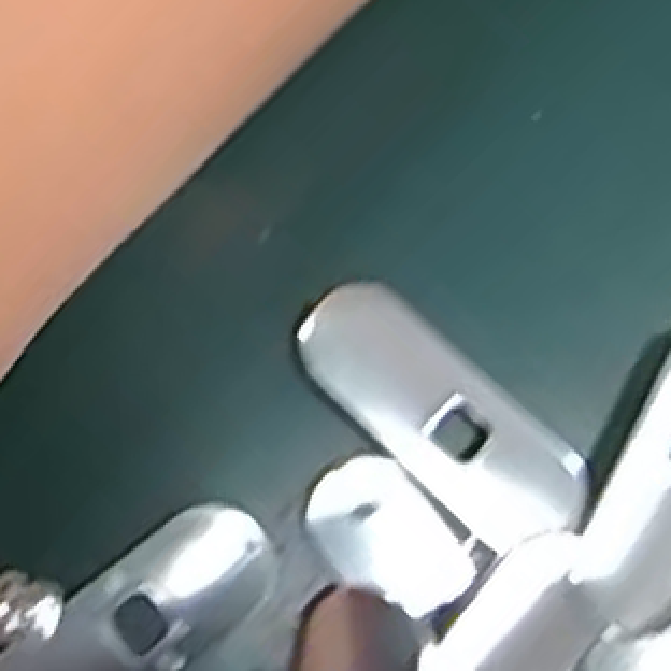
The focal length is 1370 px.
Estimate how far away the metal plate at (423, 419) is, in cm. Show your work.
Edge pixels: (317, 301), (570, 529)
Real size ≈ 5.3 cm
Size in pixels = √((570 − 317)² + (529 − 301)²) = 341 px
Distance from the camera = focal length × real size ÷ size in pixels = 1370 × 5.3 ÷ 341 = 21.3 cm
